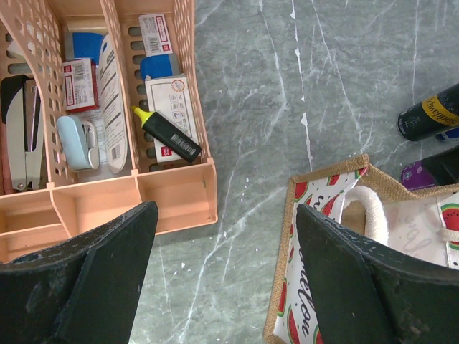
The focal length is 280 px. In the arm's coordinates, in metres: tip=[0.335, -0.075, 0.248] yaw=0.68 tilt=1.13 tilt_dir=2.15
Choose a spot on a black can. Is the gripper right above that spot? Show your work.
Black can: at (432, 116)
Where the gripper would land: (195, 231)
Offset right in the image ≈ 0.330 m
Offset up in the image ≈ 0.164 m
Image right, in the arm's axes = (cos(yaw), sin(yaw)) = (cos(0.68), sin(0.68)) = (0.778, 0.629)
Image up, in the arm's axes = (-sin(yaw), cos(yaw)) = (-0.629, 0.778)
Move = offset right × image right + offset up × image up = 0.330 × (0.778, 0.629) + 0.164 × (-0.629, 0.778) = (0.154, 0.335) m
New position = tip + move = (0.335, -0.075) + (0.154, 0.335) = (0.489, 0.260) m
Distance to move = √(0.154² + 0.335²) = 0.369 m
Lined up (within 0.02 m)? 0.369 ≥ 0.02, so no
